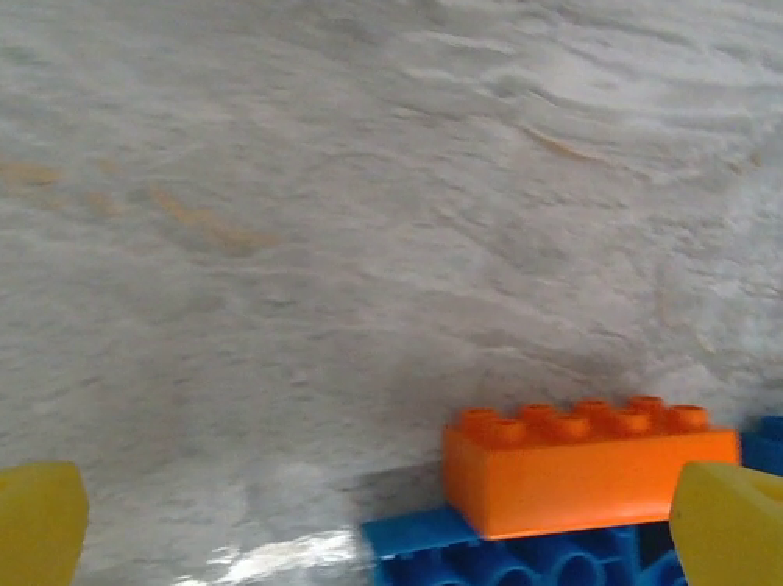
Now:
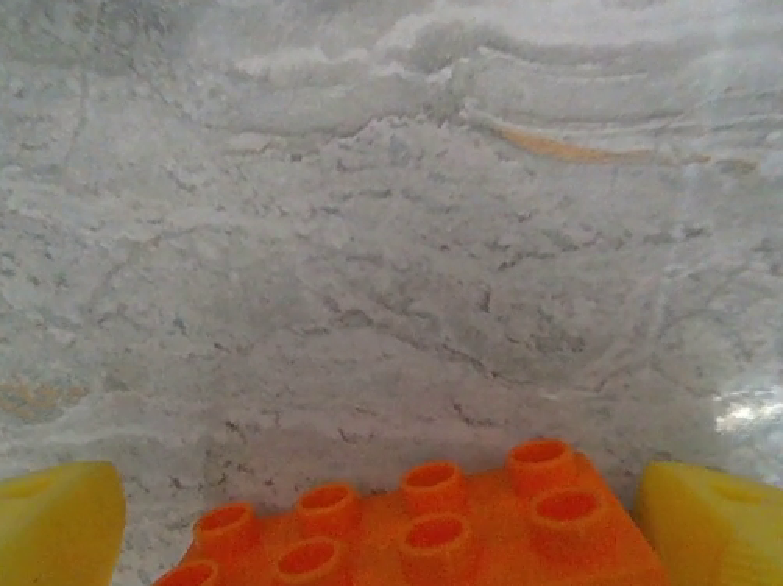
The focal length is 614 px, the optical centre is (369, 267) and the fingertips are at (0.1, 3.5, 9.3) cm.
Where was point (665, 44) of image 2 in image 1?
[614, 109]
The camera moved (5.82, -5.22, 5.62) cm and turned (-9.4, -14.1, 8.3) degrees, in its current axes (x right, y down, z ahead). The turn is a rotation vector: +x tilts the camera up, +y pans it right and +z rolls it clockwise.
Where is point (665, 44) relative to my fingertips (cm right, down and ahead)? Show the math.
Same point in image 1: (614, 109)
Lens distortion: small
Without the rotation = (614, 109) rotated by (9.4, 14.1, -8.3) degrees = (797, -92)
Disparity in y = -92 - 44 = -136 px
Pixels from centre = -92 - 267 = -359 px
Depth = (focal length * move down - pixels from centre * move ahead) / disparity = (614 * (-5.22) - (-359) * 5.62) / (-136) = (-3205.08 - (-2017.58)) / (-136) = -1187.5 / (-136) = 8.7 cm
Right of the camera = (x - centre x) * depth / focal length = (665 - 369) * 8.7 / 614 = 4.2 cm
Down from the camera = (y - centre y) * depth / focal length = (44 - 267) * 8.7 / 614 = -3.2 cm
From the fingertips = (right, down, depth) - fingertips = (4.2, -3.2, 8.7) - (0.1, 3.5, 9.3) = (4.1, -6.7, -0.6) cm
Between the fingers? no
